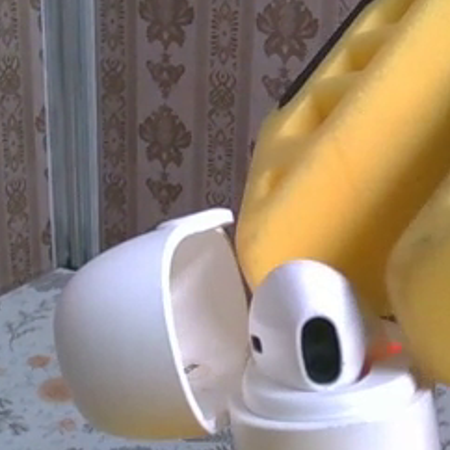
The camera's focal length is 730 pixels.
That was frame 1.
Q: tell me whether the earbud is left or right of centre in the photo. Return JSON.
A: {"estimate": "right"}
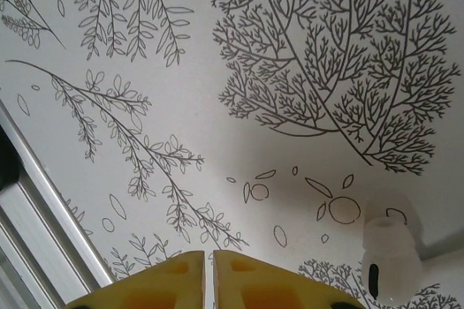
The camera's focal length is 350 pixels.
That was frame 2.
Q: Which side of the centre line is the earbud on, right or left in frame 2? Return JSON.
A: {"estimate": "right"}
